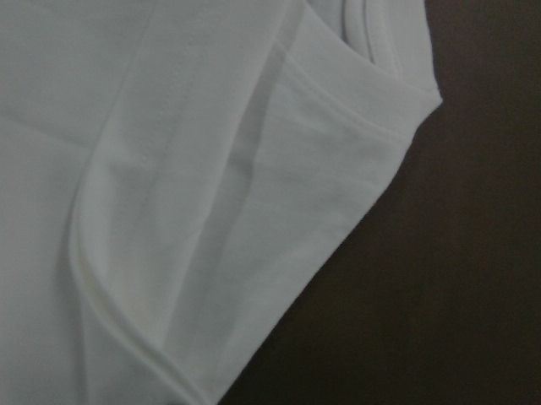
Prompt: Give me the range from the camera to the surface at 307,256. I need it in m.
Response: 0.154 meters

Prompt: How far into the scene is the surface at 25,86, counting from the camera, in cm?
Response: 14.0 centimeters

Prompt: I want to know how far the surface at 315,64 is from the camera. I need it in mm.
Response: 157 millimeters

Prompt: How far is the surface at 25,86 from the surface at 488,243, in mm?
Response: 194 millimeters

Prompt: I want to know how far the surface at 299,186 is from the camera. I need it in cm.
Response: 15.4 centimeters

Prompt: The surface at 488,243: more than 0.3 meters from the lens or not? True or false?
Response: false

